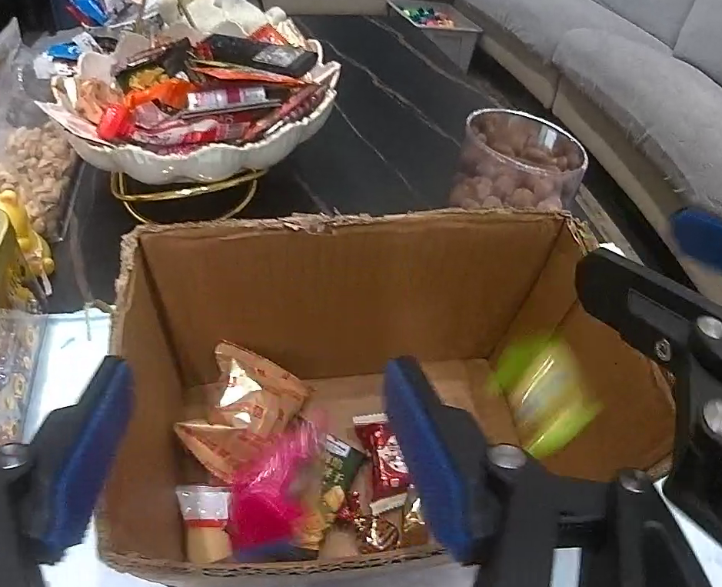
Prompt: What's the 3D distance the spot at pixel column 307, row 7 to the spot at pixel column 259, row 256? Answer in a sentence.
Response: It comes to 168 centimetres.

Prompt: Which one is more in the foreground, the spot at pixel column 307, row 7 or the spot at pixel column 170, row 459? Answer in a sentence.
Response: The spot at pixel column 170, row 459 is nearer the lens.

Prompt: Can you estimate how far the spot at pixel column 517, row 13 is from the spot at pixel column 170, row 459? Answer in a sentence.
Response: I'd say 146 centimetres.

